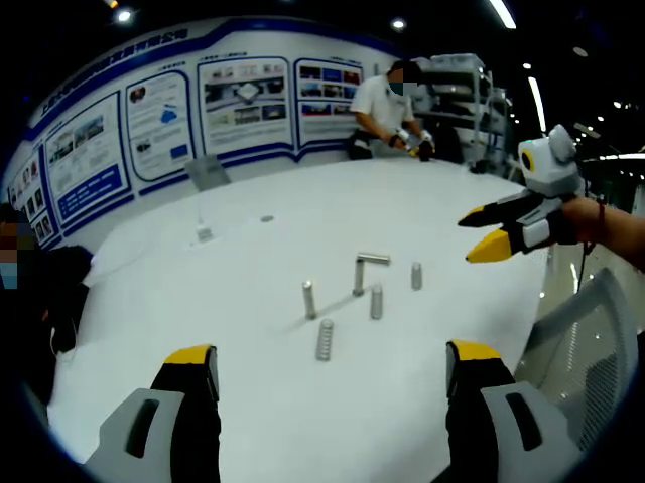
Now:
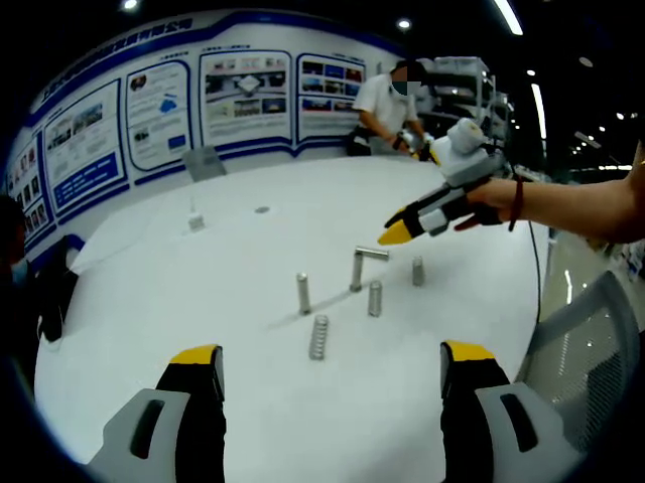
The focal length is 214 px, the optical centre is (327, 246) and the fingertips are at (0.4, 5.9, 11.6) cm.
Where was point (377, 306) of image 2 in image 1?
[379, 309]
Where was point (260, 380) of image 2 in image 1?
[270, 382]
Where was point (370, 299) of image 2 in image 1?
[372, 303]
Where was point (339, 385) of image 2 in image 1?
[344, 384]
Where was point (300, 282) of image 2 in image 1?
[306, 289]
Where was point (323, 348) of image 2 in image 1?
[329, 350]
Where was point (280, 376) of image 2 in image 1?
[289, 378]
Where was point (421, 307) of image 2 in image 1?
[421, 308]
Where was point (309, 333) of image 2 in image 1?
[316, 336]
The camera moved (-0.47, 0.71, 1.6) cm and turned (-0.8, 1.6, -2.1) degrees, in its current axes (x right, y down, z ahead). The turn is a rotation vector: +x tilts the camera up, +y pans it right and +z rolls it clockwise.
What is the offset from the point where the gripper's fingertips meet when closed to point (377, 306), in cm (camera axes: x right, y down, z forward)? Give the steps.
In image 1: (379, 309)
Lens distortion: small
Corrected for the turn = (379, 309) rotated by (0.8, -1.6, 2.1) degrees = (370, 307)
Shift in x = 370 - 377 = -7 px, too small to triangulate
Estimated depth ≈ 25.6 cm
Right of the camera ≈ 6.3 cm
Down from the camera ≈ 7.5 cm
From the fingertips = (right, down, depth) - fingertips = (6.3, 7.5, 25.6) - (0.4, 5.9, 11.6) = (5.9, 1.6, 14.0) cm
Would the fingertips close on that exact spot? no
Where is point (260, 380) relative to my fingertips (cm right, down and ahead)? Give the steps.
In image 1: (270, 382)
Lens distortion: too large to triangulate
Estimated depth ≈ 17.5 cm
Right of the camera ≈ -6.7 cm
Down from the camera ≈ 13.4 cm
From the fingertips = (right, down, depth) - fingertips = (-6.7, 13.4, 17.5) - (0.4, 5.9, 11.6) = (-7.1, 7.5, 5.9) cm
Would the fingertips close on that exact spot? no
